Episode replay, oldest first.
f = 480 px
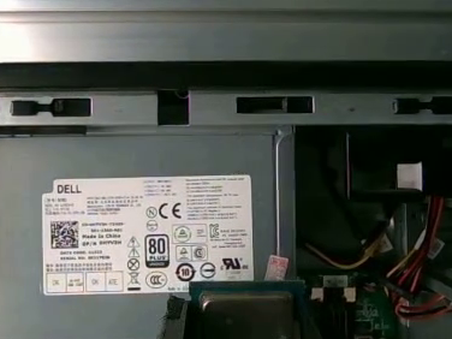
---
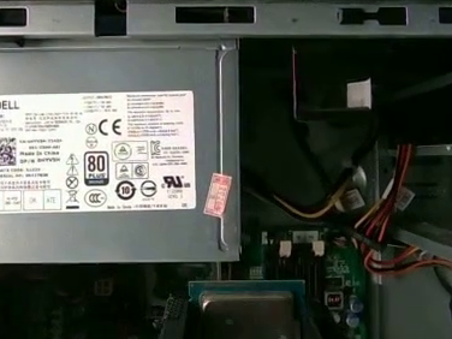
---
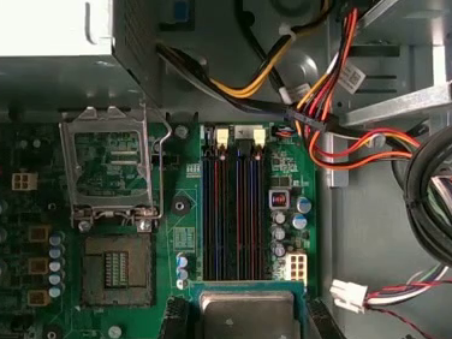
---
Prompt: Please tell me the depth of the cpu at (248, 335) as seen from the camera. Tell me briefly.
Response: 15.2 cm or so.

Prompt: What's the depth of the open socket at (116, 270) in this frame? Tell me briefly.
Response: The open socket at (116, 270) sits about 27.8 cm away.

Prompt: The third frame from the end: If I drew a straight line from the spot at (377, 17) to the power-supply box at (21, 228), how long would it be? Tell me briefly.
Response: I get 27.6 cm.

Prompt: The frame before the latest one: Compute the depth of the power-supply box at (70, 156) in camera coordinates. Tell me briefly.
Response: Maybe 16.9 cm.

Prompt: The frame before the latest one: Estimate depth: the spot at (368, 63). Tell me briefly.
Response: The spot at (368, 63) sits about 17.5 cm away.

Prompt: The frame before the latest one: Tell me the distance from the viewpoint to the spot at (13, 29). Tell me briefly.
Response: About 15.7 cm from the camera.

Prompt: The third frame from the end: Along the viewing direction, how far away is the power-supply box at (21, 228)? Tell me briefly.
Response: Estimated at 17.4 cm.

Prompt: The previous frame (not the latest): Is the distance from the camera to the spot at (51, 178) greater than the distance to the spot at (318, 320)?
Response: Yes.

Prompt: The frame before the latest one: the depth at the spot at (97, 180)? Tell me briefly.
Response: Looks like 16.9 cm.

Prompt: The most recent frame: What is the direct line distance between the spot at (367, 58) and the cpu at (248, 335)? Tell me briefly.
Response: Estimated: 19.7 cm.

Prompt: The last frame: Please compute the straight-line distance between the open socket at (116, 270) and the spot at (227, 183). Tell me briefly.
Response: It's about 8.2 cm.

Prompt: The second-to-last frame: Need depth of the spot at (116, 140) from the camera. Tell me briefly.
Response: Roughly 16.9 cm from the viewpoint.

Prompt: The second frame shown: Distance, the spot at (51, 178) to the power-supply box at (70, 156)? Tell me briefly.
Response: Looks like 1.0 cm.

